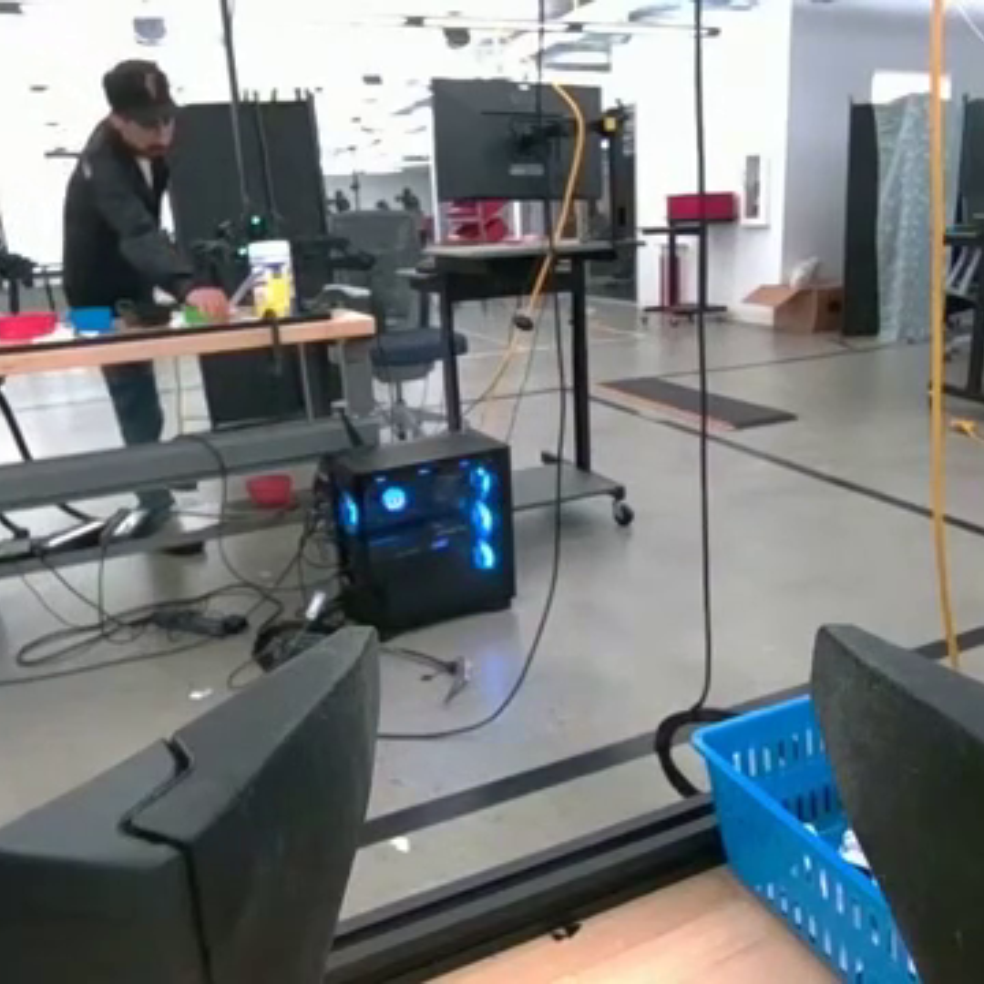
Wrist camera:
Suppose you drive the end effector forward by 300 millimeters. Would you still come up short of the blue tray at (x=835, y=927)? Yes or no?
No
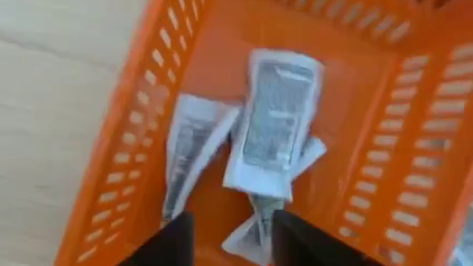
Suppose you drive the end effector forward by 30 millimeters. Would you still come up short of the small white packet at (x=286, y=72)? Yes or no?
Yes
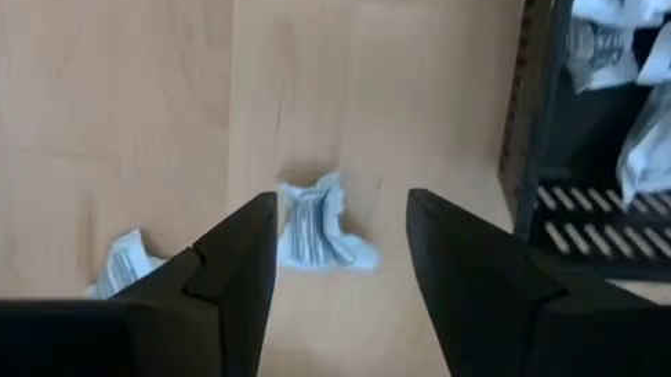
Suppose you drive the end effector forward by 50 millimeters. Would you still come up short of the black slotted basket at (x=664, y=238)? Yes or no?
No
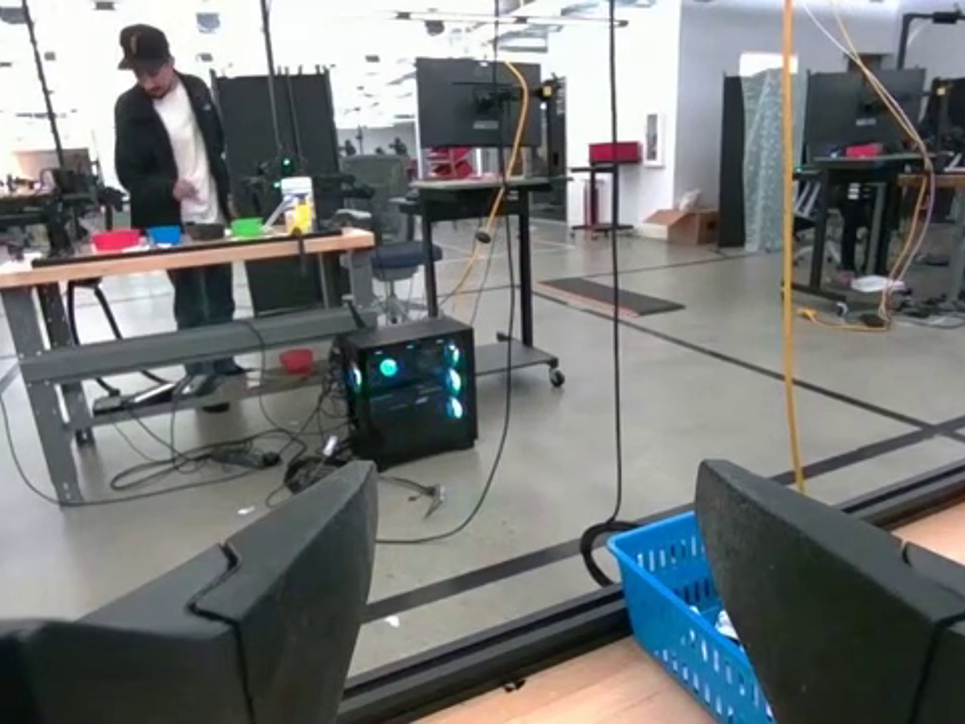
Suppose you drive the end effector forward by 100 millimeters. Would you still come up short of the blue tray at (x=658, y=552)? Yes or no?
Yes
